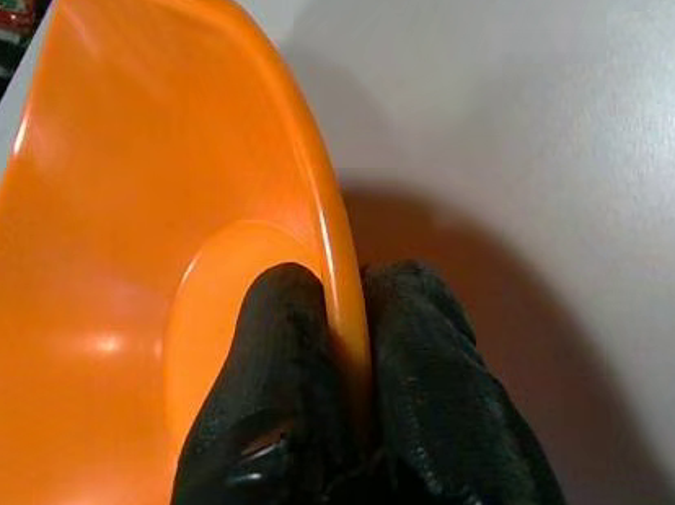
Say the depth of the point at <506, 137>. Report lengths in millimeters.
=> 135
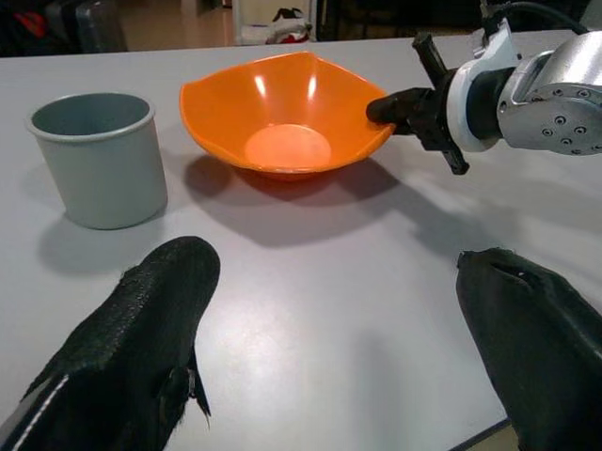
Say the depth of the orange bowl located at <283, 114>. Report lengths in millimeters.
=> 418
